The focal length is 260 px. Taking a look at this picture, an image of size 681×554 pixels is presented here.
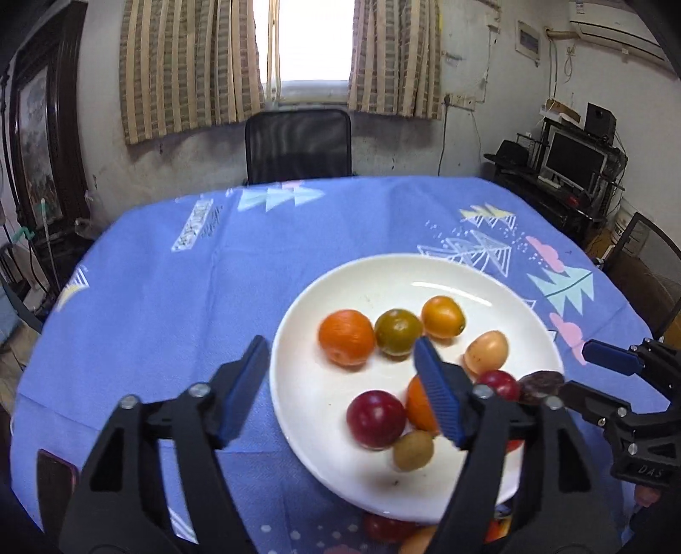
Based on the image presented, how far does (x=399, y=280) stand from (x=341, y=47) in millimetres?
1211

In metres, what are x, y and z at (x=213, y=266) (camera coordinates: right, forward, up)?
(-0.161, 0.304, 0.006)

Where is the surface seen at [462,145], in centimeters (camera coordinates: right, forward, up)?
(70.8, 127.6, 72.7)

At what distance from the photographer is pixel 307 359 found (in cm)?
20.0

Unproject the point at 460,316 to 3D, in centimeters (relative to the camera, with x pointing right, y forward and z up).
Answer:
(10.4, 20.7, -4.0)

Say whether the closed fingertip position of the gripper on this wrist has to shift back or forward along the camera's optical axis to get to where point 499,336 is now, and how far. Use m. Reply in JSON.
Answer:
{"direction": "forward", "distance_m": 0.048}

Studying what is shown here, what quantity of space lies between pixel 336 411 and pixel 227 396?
0.126 metres

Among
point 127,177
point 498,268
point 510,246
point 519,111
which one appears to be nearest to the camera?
point 498,268

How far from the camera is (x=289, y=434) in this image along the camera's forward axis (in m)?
0.133

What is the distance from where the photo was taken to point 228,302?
0.854 feet

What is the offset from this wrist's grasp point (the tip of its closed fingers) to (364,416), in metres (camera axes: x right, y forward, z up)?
(0.015, 0.008, -0.052)

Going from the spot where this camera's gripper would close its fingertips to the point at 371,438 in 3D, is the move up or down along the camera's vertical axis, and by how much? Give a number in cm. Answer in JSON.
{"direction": "down", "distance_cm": 6.8}

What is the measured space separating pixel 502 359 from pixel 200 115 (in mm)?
1227

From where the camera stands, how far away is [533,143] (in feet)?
3.759

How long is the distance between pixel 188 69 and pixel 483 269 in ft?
4.255

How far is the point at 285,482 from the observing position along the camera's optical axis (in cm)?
13.1

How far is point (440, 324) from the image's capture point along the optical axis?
209mm

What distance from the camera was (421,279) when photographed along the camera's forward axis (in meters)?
0.276

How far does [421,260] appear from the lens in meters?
0.279

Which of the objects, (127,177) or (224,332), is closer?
(224,332)

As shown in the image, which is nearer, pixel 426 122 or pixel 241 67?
pixel 241 67

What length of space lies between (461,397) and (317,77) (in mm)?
1300

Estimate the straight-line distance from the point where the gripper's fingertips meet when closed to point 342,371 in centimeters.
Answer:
8.6

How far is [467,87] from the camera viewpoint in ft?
3.484

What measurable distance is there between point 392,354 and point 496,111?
1669 mm

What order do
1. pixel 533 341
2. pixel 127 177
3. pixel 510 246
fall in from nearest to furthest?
pixel 533 341 → pixel 510 246 → pixel 127 177

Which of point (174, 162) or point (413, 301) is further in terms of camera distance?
point (174, 162)
